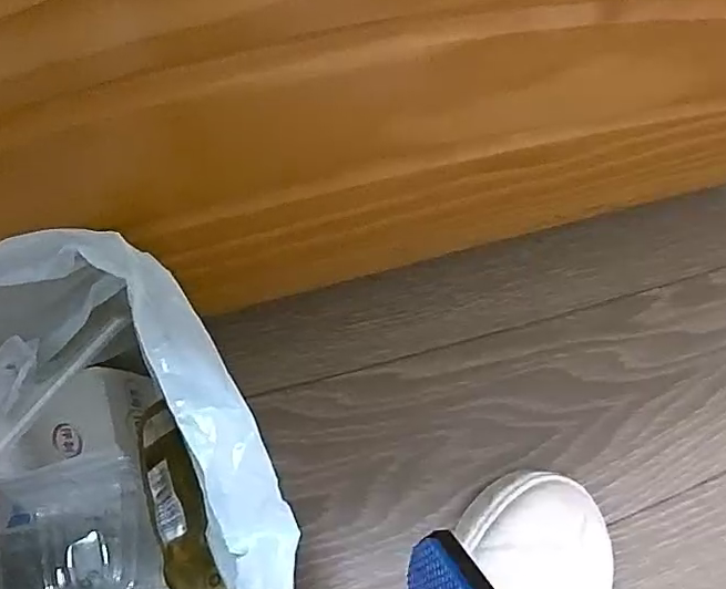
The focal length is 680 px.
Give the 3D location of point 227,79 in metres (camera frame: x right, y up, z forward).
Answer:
(-0.035, 0.061, 0.182)

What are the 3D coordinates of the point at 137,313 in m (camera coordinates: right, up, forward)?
(-0.070, -0.006, 0.205)

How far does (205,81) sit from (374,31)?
5.0cm

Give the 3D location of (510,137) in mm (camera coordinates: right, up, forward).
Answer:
(64, 64, 276)

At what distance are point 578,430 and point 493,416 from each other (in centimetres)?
6.2

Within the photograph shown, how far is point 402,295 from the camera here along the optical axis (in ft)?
1.469

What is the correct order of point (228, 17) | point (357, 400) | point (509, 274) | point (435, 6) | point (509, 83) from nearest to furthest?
point (228, 17)
point (435, 6)
point (509, 83)
point (357, 400)
point (509, 274)

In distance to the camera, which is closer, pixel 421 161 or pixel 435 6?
pixel 435 6

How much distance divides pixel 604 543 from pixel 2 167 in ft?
1.182

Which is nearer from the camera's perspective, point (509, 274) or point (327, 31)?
point (327, 31)

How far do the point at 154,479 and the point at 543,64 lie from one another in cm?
21.4

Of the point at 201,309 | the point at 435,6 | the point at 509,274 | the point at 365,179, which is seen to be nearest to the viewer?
the point at 435,6

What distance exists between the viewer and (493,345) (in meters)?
0.445

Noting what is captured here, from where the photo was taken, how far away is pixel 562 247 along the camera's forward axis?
481 millimetres

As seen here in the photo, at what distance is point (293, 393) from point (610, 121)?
0.797 ft

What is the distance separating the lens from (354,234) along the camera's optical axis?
1.022ft

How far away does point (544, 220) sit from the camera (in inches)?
15.38

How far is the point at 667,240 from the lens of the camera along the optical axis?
501 millimetres

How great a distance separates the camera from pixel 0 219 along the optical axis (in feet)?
0.649

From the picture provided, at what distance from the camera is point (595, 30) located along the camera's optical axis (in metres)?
0.220

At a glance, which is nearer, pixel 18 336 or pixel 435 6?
pixel 435 6

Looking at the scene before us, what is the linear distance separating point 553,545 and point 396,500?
0.336 feet

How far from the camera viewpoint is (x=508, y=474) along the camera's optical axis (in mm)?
404
